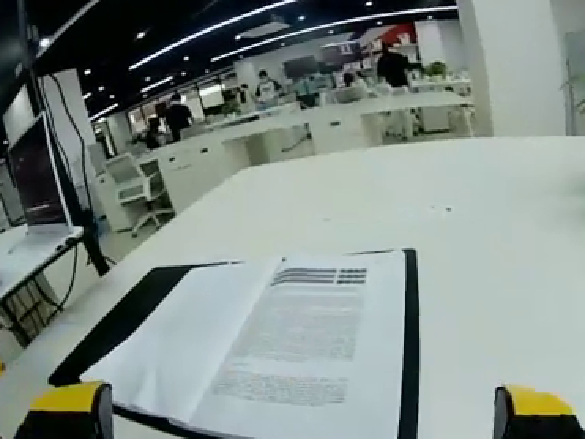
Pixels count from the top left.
How much more distant from the viewpoint is pixel 256,8 than pixel 301,318? Answer in a sentence. The front-to-back separation from pixel 301,318 back to pixel 256,8 is 4.12m.
Of the two, pixel 188,201 and pixel 467,392, which one is farther back? Answer in a sentence. Between pixel 467,392 and pixel 188,201, the one that lies farther from the camera is pixel 188,201.
Taking depth into account, what's the distance between pixel 158,251 and pixel 188,201? Answer in a sentence. The Euclidean distance from pixel 158,251 to pixel 188,201 measures 2.27m.
how far away is pixel 232,82 from pixel 256,8
Answer in a sentence. Pixel 232,82 lies at a distance from pixel 256,8 of about 1.61m.
How much distance separates the camera from pixel 158,251? Answer in a sentence. Pixel 158,251 is at a depth of 0.71m.
